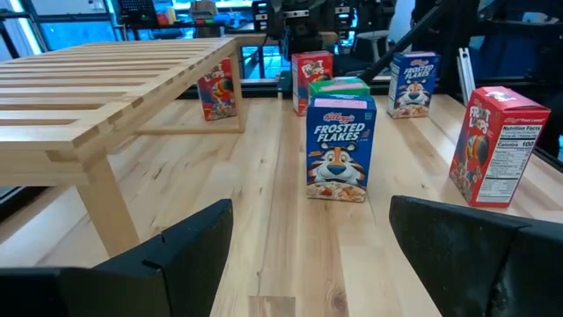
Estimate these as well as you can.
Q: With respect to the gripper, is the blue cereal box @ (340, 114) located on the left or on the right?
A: right
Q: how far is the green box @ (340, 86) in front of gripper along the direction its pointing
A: 28.3 cm
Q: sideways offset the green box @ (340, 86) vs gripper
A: right by 6.2 cm
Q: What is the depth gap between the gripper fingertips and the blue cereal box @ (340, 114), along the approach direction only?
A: 21.7 cm
